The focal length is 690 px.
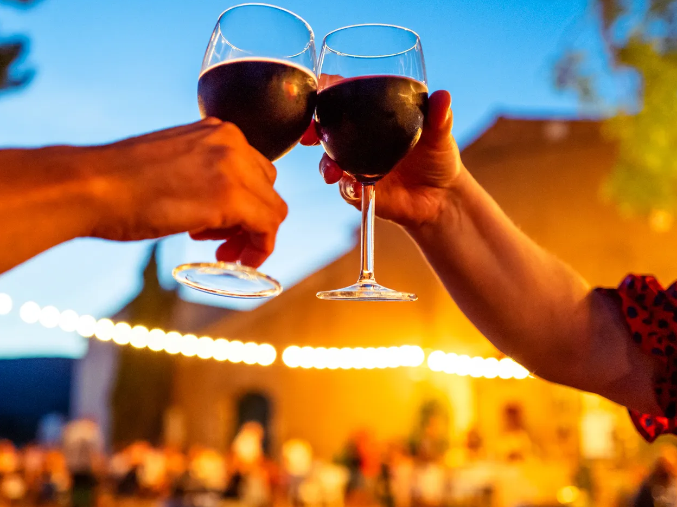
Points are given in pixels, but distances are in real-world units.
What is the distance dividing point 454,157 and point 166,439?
1934cm

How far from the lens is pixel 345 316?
17740 mm

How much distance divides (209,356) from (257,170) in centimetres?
1119

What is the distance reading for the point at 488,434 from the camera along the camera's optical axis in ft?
50.4

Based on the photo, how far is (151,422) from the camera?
19.1m

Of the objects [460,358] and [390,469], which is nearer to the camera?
[460,358]

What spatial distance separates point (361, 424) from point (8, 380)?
19.4 m

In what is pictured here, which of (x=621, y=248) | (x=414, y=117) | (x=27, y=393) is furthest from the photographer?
(x=27, y=393)

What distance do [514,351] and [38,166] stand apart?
2.86 ft

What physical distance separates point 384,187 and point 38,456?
14.1 meters

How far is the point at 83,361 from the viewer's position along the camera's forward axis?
24400 mm

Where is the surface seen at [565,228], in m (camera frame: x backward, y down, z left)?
(-15.40, -0.56, -4.97)

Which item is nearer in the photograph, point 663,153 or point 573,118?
point 663,153

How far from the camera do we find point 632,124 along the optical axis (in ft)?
32.7

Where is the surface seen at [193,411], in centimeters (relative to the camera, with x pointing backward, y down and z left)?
(-1885, 433, 398)

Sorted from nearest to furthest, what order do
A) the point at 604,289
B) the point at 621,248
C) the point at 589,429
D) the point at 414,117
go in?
1. the point at 414,117
2. the point at 604,289
3. the point at 589,429
4. the point at 621,248

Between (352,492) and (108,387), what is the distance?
11.6 m

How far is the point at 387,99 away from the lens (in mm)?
970

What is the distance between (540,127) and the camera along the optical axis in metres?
16.2

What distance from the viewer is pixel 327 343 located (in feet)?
58.3

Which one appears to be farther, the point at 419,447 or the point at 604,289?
the point at 419,447

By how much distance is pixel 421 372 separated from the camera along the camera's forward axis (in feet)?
53.2

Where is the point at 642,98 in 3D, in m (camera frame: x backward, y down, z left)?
(-9.50, -2.09, -4.09)
